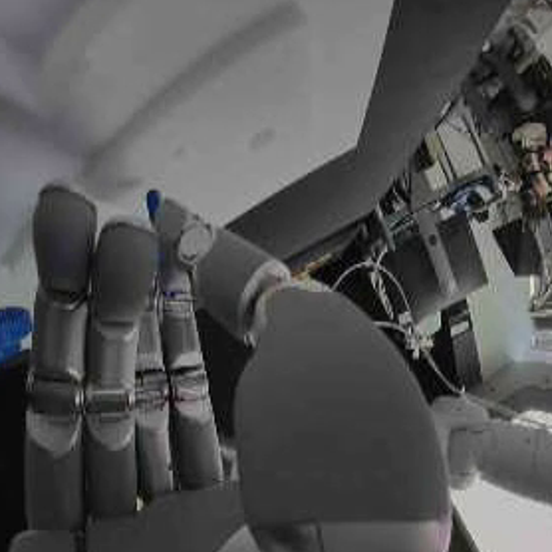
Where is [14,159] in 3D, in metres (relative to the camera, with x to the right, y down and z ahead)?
(-0.095, -0.041, 0.067)

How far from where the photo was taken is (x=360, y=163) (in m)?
0.301

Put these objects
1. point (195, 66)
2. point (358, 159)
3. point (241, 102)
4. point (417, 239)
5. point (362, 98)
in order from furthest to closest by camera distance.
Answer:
point (417, 239), point (358, 159), point (362, 98), point (241, 102), point (195, 66)

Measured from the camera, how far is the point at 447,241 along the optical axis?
45.27 inches

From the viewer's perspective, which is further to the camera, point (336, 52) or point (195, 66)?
point (336, 52)

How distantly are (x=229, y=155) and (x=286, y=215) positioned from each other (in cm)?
20.0

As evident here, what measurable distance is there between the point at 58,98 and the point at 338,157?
0.779 ft

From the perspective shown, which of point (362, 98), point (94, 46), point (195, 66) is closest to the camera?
point (94, 46)

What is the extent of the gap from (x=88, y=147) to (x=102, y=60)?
3.6 centimetres

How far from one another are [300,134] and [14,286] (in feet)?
0.694

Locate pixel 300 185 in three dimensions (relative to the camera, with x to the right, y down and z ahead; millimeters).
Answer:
(27, -76, 281)

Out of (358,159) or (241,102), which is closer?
(241,102)

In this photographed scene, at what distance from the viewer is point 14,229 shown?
0.297 feet

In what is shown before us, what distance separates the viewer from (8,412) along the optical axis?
224 mm

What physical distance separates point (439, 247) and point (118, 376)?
130.9cm

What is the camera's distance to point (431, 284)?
3.858 feet

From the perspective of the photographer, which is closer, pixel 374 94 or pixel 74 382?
pixel 74 382

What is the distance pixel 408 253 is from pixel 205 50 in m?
1.344

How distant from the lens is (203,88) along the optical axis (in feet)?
0.334

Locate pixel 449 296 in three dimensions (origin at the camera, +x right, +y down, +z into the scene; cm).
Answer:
(84.1, 5.0, 117.4)

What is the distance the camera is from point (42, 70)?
0.176 ft

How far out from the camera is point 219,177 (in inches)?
6.81

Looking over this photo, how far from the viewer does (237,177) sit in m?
0.187
